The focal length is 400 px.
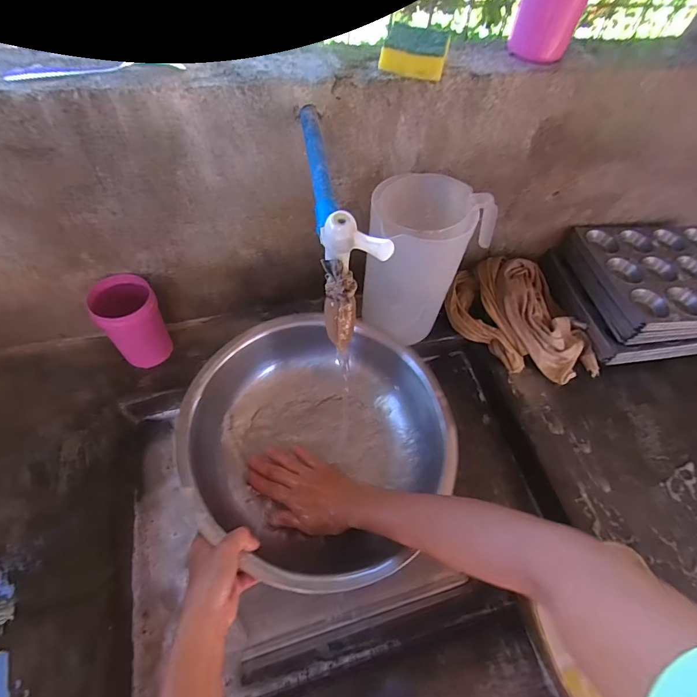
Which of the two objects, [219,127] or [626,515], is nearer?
[219,127]

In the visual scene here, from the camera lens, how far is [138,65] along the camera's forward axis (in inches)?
17.51

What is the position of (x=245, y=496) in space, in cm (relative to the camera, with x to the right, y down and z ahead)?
(-12.9, 18.5, 51.1)

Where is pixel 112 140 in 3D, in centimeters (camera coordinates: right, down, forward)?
(-26.6, -23.4, 45.4)

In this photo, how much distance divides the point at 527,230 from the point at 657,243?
0.265 m

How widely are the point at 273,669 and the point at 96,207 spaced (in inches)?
25.20

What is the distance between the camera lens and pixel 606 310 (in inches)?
28.46

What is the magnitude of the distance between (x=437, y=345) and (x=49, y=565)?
0.662 metres

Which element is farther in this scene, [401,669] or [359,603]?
[359,603]

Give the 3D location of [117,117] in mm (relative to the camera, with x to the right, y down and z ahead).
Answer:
(-249, -251, 436)

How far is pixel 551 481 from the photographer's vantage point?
627 millimetres

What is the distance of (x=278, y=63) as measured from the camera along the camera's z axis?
0.472 m

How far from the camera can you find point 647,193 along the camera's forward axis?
784 millimetres

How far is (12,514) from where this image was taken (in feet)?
1.775

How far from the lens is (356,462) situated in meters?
0.573

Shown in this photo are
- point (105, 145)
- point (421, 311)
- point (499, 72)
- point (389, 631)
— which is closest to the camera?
point (105, 145)

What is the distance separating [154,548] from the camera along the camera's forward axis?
59.1 centimetres

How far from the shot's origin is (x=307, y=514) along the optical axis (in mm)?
488

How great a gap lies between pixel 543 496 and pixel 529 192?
0.509m

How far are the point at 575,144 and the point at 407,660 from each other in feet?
2.525

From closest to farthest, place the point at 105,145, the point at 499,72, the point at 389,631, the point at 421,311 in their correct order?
the point at 105,145, the point at 499,72, the point at 389,631, the point at 421,311

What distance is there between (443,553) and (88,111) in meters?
0.581

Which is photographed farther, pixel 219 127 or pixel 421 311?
pixel 421 311
